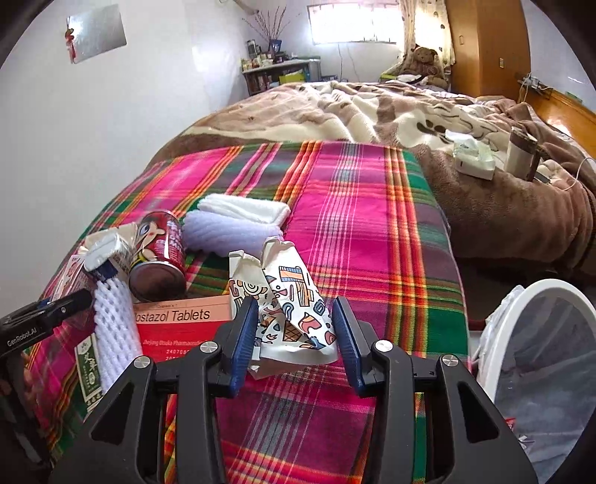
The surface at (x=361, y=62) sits 172.7 centimeters from the camera.
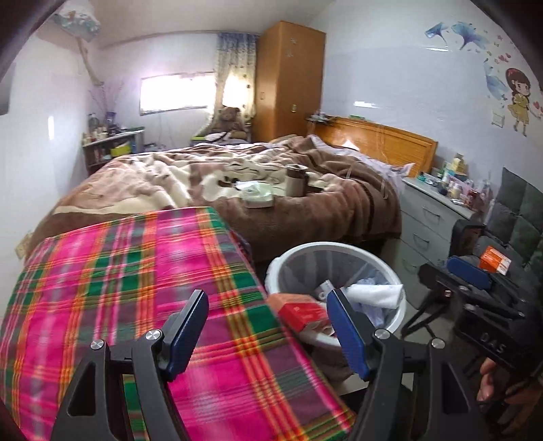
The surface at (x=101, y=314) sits 22.4 centimeters from the camera.
